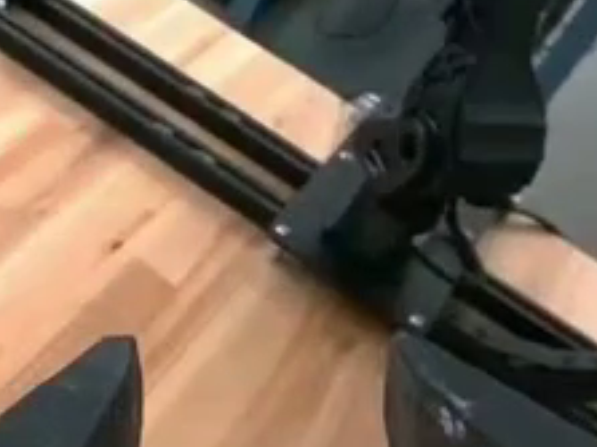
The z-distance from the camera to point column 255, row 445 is 50 centimeters.
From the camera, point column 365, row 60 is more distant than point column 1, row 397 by 193 centimeters.
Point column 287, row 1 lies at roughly 238 centimeters from the camera.
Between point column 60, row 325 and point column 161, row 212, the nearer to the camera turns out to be point column 60, row 325.
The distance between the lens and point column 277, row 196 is 63 centimeters.
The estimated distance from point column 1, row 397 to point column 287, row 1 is 205 centimeters.
